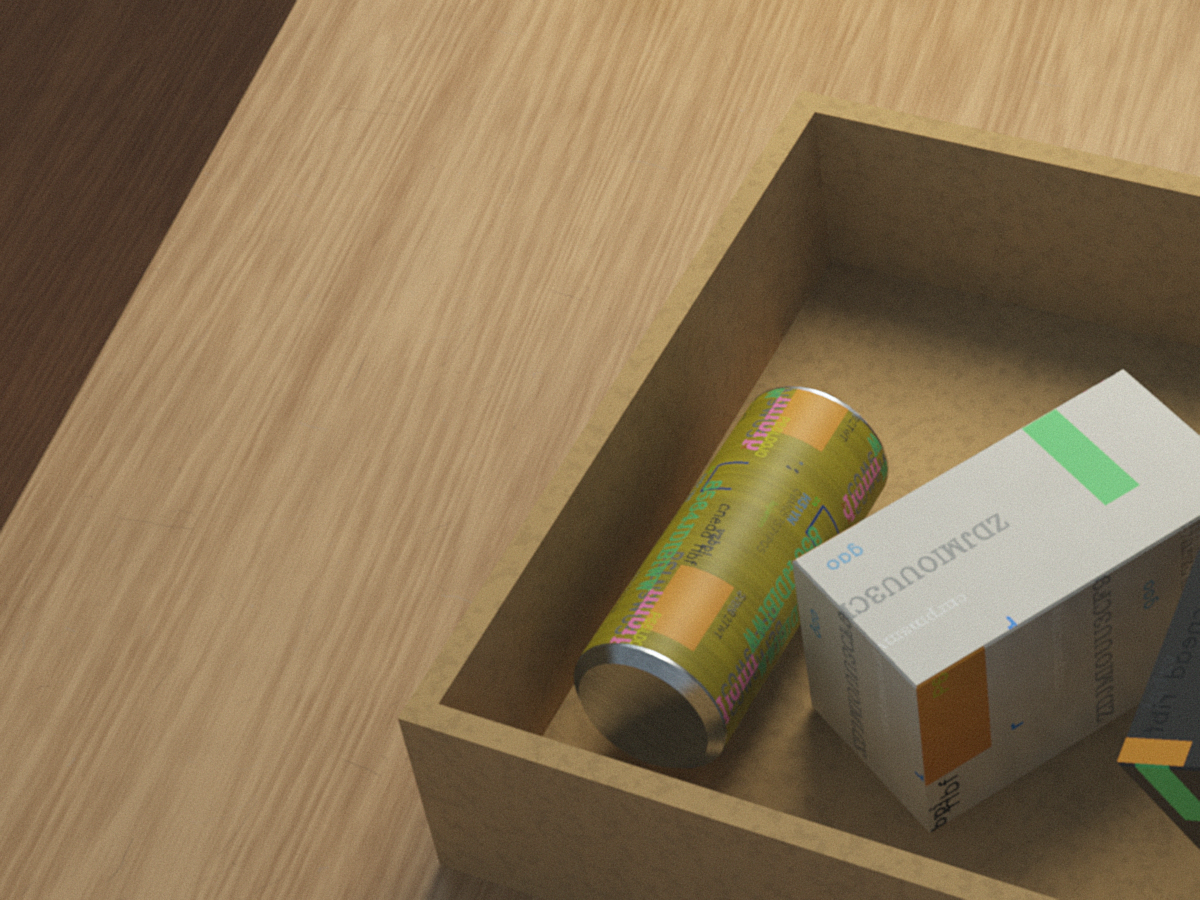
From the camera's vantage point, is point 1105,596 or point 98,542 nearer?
point 1105,596

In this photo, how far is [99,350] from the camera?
2.123 m

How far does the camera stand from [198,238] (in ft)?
4.004

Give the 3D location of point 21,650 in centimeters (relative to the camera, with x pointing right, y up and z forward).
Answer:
(-19.9, -6.9, 108.7)

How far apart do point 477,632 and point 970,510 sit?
15.6 centimetres

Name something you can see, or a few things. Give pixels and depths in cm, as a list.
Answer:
- can [728, 579]: 98.7 cm

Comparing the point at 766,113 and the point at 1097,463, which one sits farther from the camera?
the point at 766,113

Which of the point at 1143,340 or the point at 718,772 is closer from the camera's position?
the point at 718,772

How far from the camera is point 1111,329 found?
3.667 ft

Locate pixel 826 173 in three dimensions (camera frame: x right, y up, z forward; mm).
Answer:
(81, 99, 1129)

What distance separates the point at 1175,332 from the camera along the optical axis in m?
1.106

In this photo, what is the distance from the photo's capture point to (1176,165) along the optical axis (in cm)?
117.5

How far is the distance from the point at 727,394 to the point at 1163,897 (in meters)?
0.248

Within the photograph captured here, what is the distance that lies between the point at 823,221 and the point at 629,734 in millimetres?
241

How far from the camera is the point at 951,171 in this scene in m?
1.099

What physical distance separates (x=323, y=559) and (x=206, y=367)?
112 millimetres

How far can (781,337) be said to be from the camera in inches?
44.66

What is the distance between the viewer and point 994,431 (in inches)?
42.98
